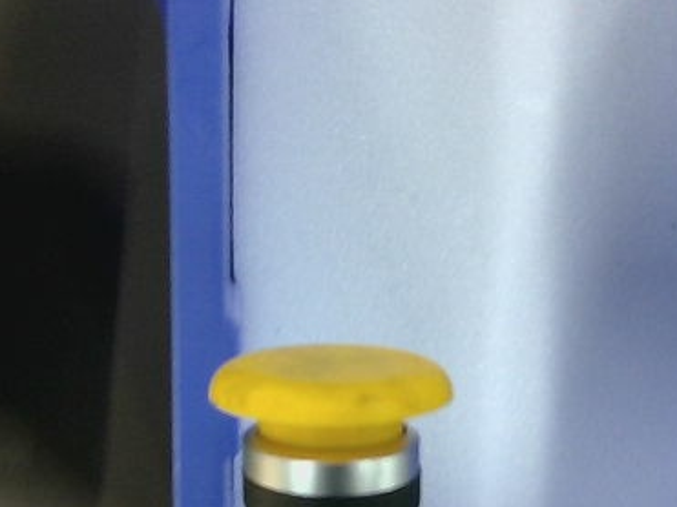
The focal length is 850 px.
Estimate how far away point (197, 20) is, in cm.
17.3
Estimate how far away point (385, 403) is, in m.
0.138
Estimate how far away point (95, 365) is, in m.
0.323
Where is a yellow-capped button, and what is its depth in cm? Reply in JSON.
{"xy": [318, 396], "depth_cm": 13.6}
